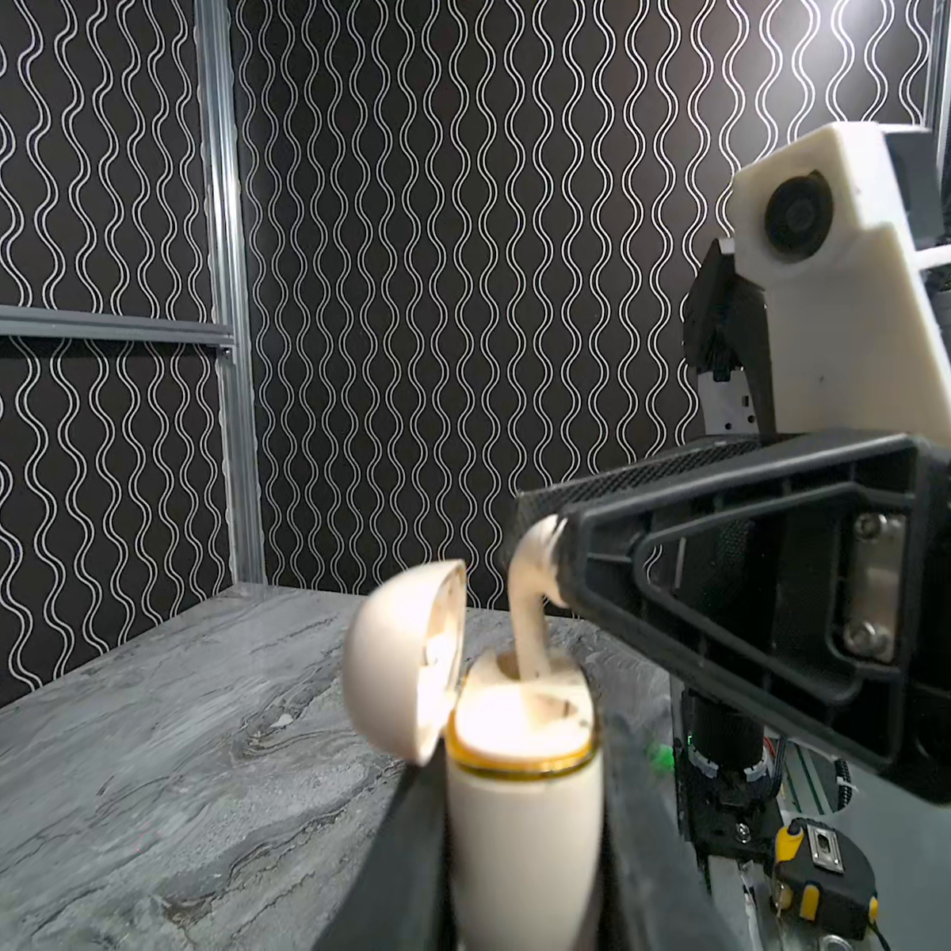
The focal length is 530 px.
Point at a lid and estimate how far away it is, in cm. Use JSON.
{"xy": [400, 668], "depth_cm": 7.6}
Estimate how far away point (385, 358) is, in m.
0.858
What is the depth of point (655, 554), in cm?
10.2
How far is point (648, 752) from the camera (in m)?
0.514
